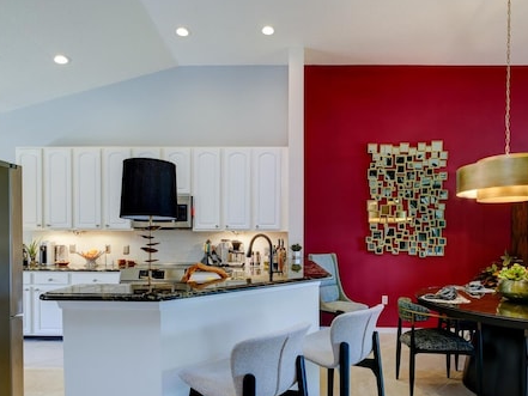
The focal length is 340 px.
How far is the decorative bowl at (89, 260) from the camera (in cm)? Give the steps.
Endpoints: (77, 253), (103, 253)
True size ≈ 34.9 cm
Size in pixels = 103 - 77 = 26 px
Depth = focal length × true size / size in pixels = 340 × 34.9 / 26 = 456.4 cm
